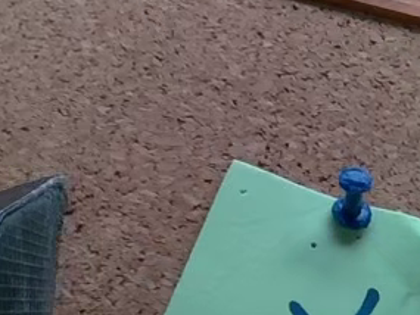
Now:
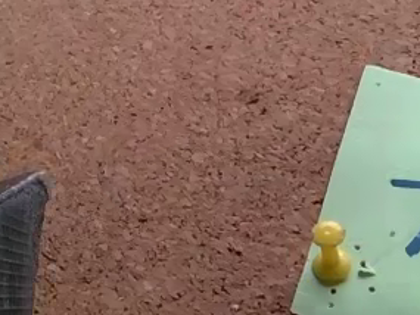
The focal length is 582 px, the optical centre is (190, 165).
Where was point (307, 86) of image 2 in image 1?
[136, 188]
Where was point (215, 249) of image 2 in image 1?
out of view
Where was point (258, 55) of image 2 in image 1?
[82, 141]
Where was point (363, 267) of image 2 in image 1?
out of view
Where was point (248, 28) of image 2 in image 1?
[75, 101]
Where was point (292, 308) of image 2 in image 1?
out of view
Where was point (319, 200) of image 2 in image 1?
out of view
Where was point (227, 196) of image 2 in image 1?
out of view
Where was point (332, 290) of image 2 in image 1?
out of view
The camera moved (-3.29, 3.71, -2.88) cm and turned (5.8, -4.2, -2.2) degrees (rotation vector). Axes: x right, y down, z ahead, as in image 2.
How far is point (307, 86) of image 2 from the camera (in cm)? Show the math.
Same point in image 1: (136, 188)
Lens distortion: small
Corrected for the turn = (136, 188) rotated by (-5.8, 4.2, 2.2) degrees = (177, 246)
Shift in y = 246 - 86 = 160 px
Pixels from centre = 246 - 165 = 81 px
Depth = (focal length × move down - pixels from centre × move ahead) / shift = (582 × 3.71 - 81 × (-2.88)) / 160 = (2159.22 - (-233.28)) / 160 = 2392.5 / 160 = 15.0 cm
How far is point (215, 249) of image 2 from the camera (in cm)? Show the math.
Same point in image 1: out of view, so can't triangulate
Depth by eye ≈ 12.3 cm
